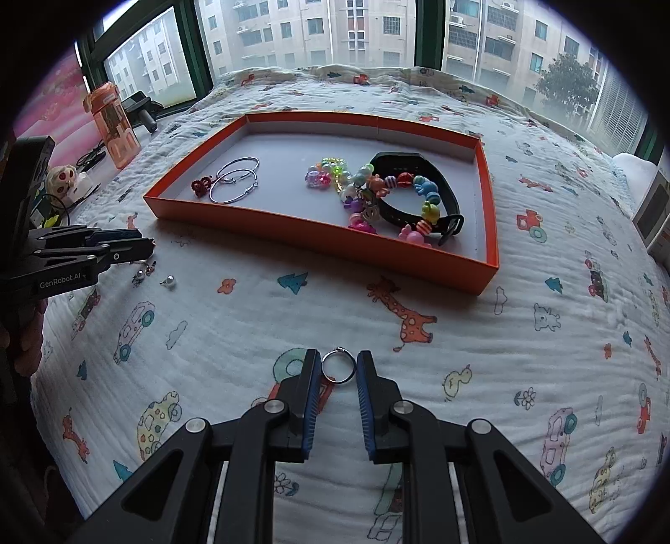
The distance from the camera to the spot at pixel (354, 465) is 10.0 cm.
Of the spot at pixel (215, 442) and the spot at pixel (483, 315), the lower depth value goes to the spot at pixel (215, 442).
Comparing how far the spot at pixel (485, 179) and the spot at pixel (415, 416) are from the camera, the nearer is the spot at pixel (415, 416).
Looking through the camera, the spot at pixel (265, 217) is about 15.5 cm away.
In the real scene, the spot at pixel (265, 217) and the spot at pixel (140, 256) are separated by 12.4 cm, point to point.
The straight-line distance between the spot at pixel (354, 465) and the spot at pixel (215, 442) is 6.8 cm.
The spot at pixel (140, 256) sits 17.1 cm from the camera.
